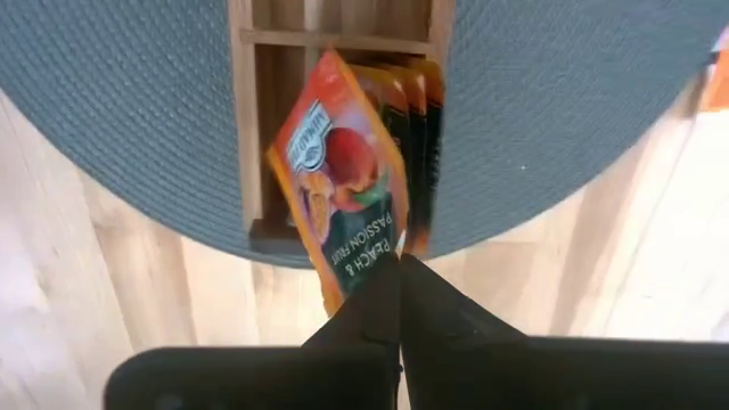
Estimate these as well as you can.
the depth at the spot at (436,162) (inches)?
4.7 inches or so.
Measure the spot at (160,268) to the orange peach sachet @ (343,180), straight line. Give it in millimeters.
173 millimeters
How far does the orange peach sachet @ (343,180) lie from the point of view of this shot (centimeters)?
The orange peach sachet @ (343,180) sits about 12.3 centimeters away.
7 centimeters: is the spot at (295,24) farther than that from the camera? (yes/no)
Yes.
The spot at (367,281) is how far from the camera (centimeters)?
It's about 8.3 centimeters away.
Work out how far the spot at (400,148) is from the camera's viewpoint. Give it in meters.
Close to 0.118 meters.
